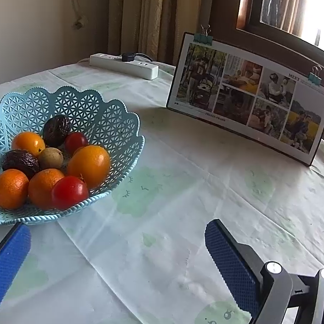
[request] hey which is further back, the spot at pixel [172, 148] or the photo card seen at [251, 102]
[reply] Looks like the photo card seen at [251, 102].
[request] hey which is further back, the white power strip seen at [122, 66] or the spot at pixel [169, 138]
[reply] Looks like the white power strip seen at [122, 66].
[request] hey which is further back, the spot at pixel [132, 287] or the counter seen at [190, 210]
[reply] Looks like the counter seen at [190, 210].
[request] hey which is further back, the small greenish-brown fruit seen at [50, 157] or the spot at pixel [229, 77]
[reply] Looks like the spot at pixel [229, 77].
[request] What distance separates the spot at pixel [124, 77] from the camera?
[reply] The depth is 47.6 cm.
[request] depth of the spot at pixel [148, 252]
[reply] 17.4 cm, roughly.
